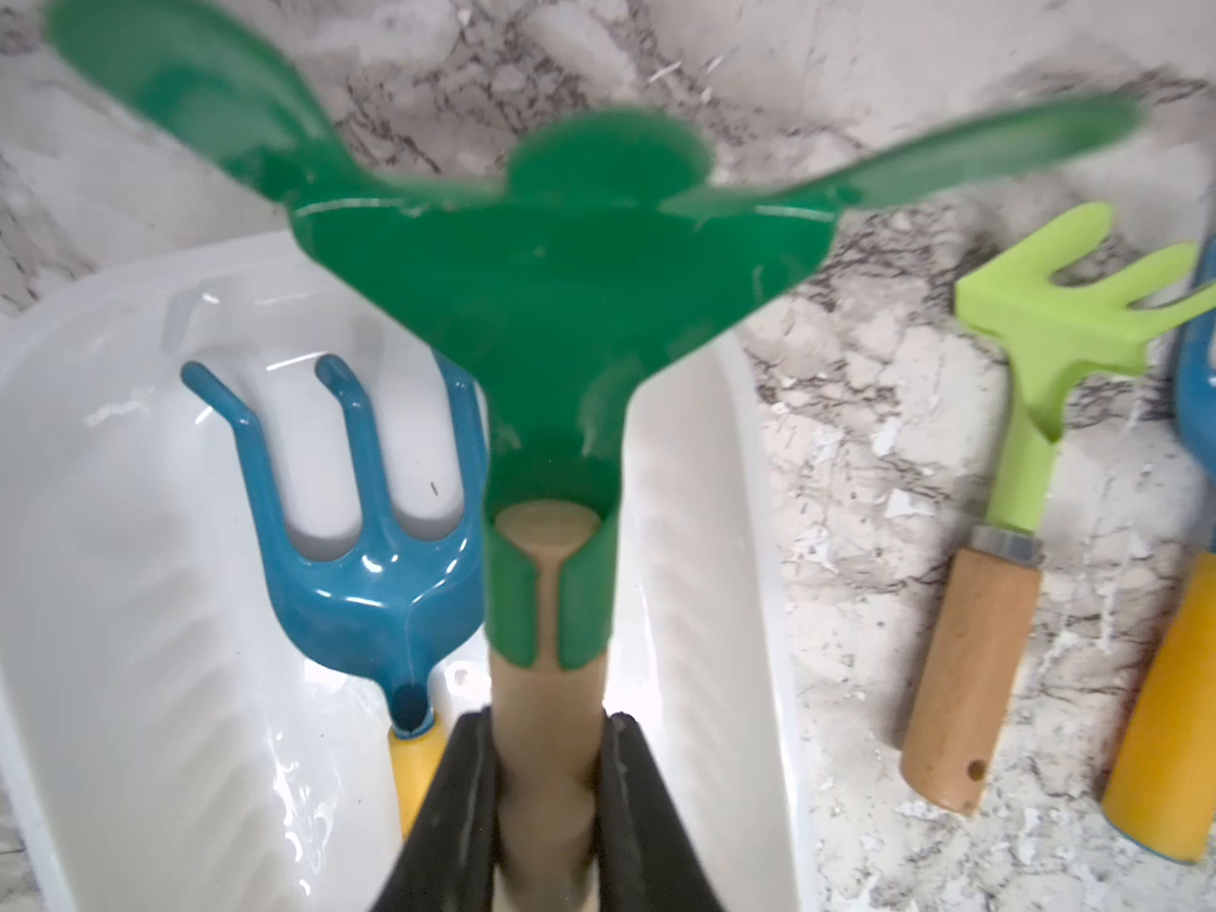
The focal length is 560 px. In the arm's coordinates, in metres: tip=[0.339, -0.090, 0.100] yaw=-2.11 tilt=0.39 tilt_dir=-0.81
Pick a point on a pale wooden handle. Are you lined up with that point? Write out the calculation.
Pale wooden handle: pixel (991, 589)
Spot straight below the gripper: (538, 738)
Offset right in the image ≈ 0.155 m
Offset up in the image ≈ -0.008 m, ignoring height (the point only appears above the landing spot because of the viewpoint)
Image right, in the arm's axes = (cos(yaw), sin(yaw)) = (cos(-2.11), sin(-2.11)) = (-0.513, -0.858)
Image up, in the arm's axes = (-sin(yaw), cos(yaw)) = (0.858, -0.513)
Move = offset right · image right + offset up · image up = 0.155 · (-0.513, -0.858) + (-0.008) · (0.858, -0.513) = (-0.086, -0.129) m
Goal = tip + move = (0.339, -0.090) + (-0.086, -0.129) = (0.253, -0.219) m
Length of the move = √((-0.086)² + (-0.129)²) = 0.155 m
Lined up (within 0.02 m)? 0.155 ≥ 0.02, so no
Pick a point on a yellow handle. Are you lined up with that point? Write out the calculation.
Yellow handle: pixel (1162, 796)
Spot straight below the gripper: (538, 738)
Offset right in the image ≈ 0.228 m
Offset up in the image ≈ -0.083 m
Image right, in the arm's axes = (cos(yaw), sin(yaw)) = (cos(-2.11), sin(-2.11)) = (-0.513, -0.858)
Image up, in the arm's axes = (-sin(yaw), cos(yaw)) = (0.858, -0.513)
Move = offset right · image right + offset up · image up = 0.228 · (-0.513, -0.858) + (-0.083) · (0.858, -0.513) = (-0.188, -0.153) m
Goal = tip + move = (0.339, -0.090) + (-0.188, -0.153) = (0.151, -0.243) m
Length of the move = √((-0.188)² + (-0.153)²) = 0.242 m
Lined up (within 0.02 m)? 0.242 ≥ 0.02, so no
